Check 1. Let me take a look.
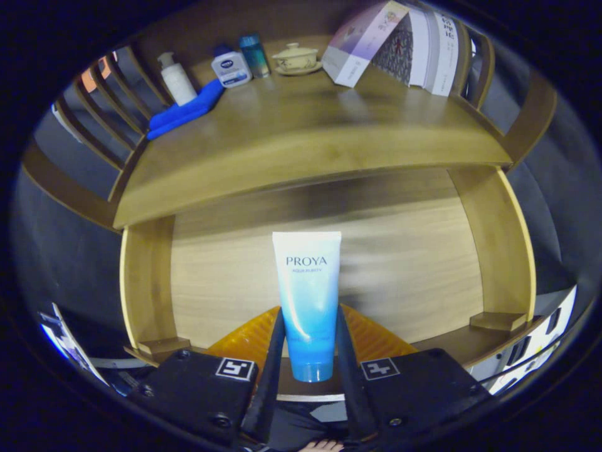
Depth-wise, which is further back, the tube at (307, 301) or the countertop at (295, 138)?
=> the countertop
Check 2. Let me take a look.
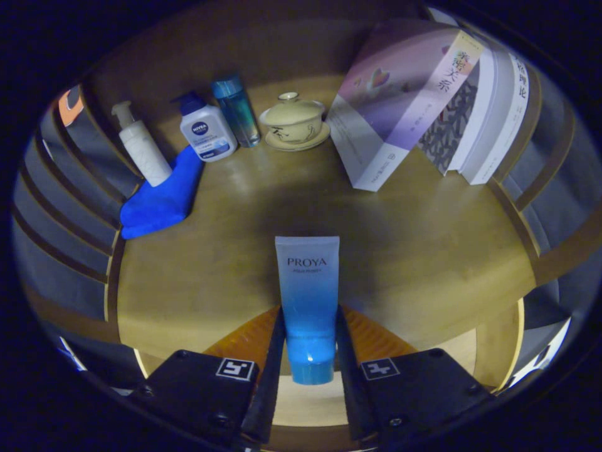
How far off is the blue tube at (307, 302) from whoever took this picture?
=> 11.4 cm
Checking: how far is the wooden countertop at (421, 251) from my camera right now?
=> 15.4 cm
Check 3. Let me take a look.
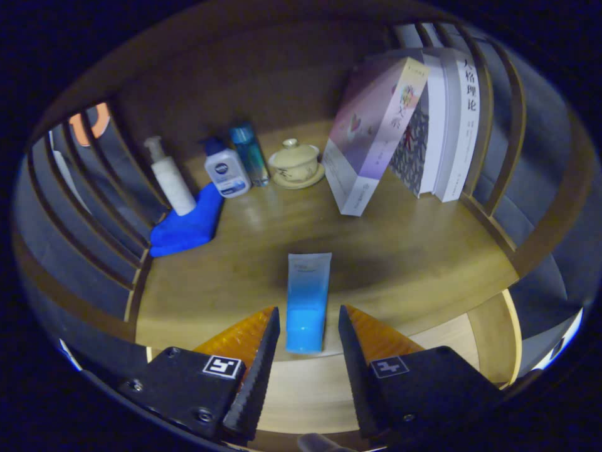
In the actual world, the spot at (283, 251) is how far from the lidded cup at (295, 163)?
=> 14.8 cm
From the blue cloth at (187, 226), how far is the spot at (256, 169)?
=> 16.6 cm
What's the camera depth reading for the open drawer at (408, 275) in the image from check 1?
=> 22.5 cm
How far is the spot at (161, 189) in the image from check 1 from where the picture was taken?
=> 19.3 cm
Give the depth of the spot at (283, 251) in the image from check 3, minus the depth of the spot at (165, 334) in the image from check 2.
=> 10.0 cm
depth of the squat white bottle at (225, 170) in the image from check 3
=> 31.1 cm
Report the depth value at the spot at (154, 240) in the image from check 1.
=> 25.2 cm
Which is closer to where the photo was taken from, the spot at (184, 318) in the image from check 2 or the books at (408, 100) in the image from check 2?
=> the books at (408, 100) in the image from check 2
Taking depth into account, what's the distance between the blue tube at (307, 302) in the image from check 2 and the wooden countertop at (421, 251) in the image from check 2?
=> 11.2 cm
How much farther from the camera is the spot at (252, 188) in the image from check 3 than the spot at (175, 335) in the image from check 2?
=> 23.0 cm
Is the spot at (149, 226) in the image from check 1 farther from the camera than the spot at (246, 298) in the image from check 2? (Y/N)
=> Y
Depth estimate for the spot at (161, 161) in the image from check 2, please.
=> 23.7 cm
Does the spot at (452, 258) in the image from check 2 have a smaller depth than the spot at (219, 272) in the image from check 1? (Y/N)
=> Y
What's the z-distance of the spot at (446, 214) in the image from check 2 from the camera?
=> 16.7 cm
